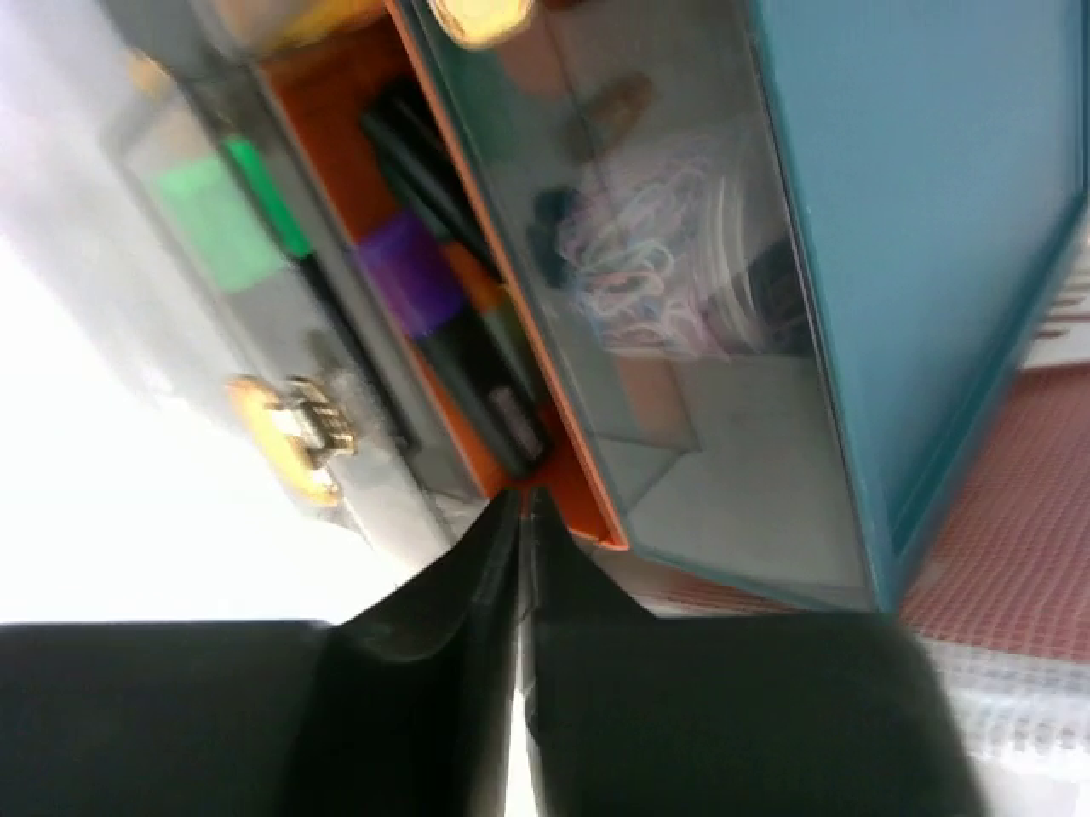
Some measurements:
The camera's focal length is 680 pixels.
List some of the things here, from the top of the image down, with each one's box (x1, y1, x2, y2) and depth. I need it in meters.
blue storage box: [395, 0, 1087, 609], 0.123 m
white string bundle: [557, 129, 768, 359], 0.139 m
black marker: [358, 211, 550, 478], 0.214 m
red mesh fabric: [664, 368, 1090, 662], 0.154 m

